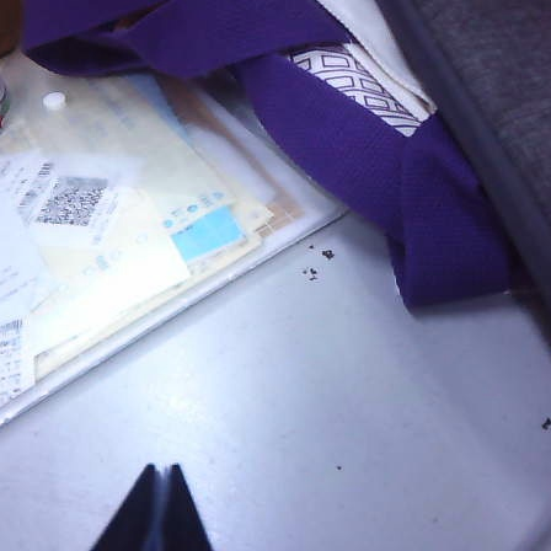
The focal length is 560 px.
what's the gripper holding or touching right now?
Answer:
Nothing that I can see, the dark tips at the bottom are over bare table.
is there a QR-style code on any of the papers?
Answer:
Yes, on the left side.
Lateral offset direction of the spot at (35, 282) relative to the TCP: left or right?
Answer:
Left
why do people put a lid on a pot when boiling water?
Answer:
It traps the heat so the water boils faster.
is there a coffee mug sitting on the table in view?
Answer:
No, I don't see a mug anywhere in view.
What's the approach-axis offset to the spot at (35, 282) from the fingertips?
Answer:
134 millimetres
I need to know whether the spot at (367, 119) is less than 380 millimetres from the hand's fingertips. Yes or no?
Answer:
Yes
